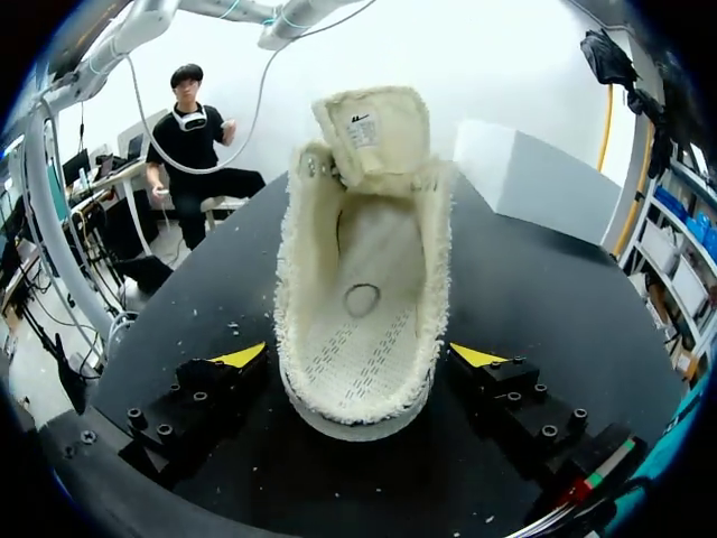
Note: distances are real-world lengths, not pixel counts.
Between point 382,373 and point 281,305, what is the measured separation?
6.3cm

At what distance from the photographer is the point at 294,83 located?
1.142 metres

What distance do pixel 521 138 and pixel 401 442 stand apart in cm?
38.0

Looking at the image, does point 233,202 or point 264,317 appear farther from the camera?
point 233,202

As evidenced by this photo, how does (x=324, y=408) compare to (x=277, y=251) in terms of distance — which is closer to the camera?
(x=324, y=408)

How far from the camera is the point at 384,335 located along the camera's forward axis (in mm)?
134

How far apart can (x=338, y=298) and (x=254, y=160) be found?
1744 mm

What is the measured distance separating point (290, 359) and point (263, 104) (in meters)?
1.734

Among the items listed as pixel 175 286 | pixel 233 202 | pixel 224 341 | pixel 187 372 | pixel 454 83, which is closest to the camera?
pixel 187 372

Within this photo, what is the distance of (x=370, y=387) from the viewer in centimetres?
10.8

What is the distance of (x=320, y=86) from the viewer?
115.3 centimetres

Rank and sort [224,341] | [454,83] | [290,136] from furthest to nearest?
[290,136] → [454,83] → [224,341]

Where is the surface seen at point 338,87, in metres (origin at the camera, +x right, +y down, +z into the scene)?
(-0.131, -1.092, 1.149)

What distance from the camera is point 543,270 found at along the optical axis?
0.704 ft

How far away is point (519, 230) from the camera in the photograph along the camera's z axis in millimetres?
292

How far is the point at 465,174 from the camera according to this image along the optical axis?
0.498 meters

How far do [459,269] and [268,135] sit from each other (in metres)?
1.661

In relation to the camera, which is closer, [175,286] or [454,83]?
[175,286]

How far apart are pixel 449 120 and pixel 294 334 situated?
153.2 cm

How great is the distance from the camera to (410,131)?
0.488ft

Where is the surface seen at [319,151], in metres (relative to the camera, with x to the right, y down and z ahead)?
(-0.025, -0.072, 0.135)

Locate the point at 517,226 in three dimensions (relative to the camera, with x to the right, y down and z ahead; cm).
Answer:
(23.7, -6.0, 29.8)

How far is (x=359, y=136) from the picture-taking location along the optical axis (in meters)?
0.171
